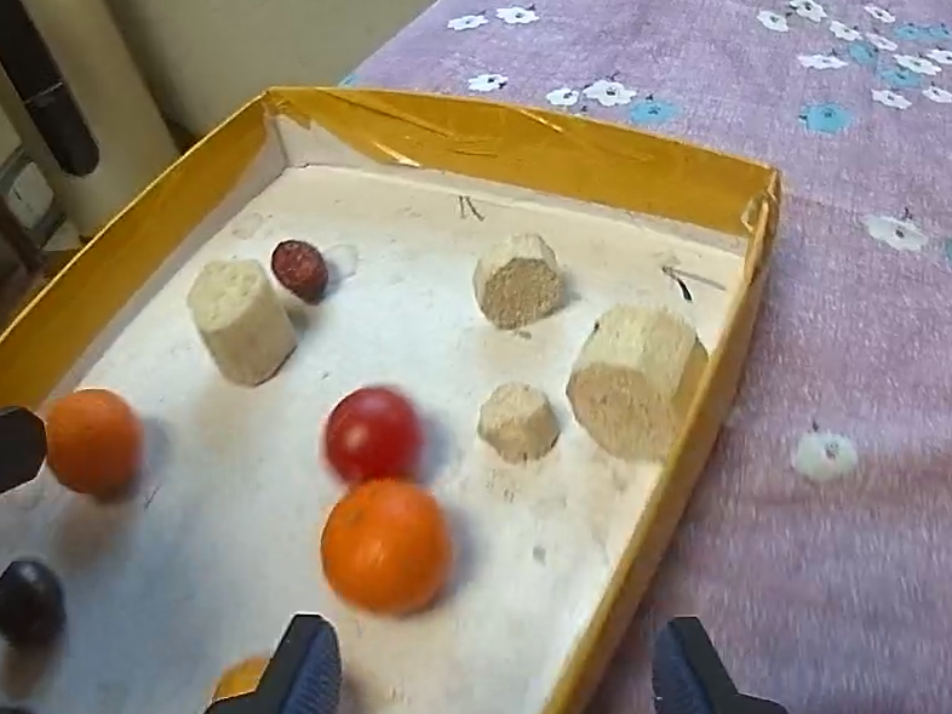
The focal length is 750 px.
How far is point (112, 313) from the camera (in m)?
0.271
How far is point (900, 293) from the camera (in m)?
0.232
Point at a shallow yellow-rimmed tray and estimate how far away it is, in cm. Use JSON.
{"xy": [463, 700], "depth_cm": 17.9}
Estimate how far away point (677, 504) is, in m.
0.179
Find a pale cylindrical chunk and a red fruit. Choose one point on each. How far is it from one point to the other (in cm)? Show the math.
Pale cylindrical chunk: at (637, 371), depth ≈ 18.8 cm
Red fruit: at (374, 437), depth ≈ 20.2 cm
Gap across the image ≈ 7.1 cm
Depth gap = 20.2 - 18.8 = 1.4 cm
Distance = √(gap across the image² + depth gap²) = √(7.1² + 1.4²) = 7.2 cm
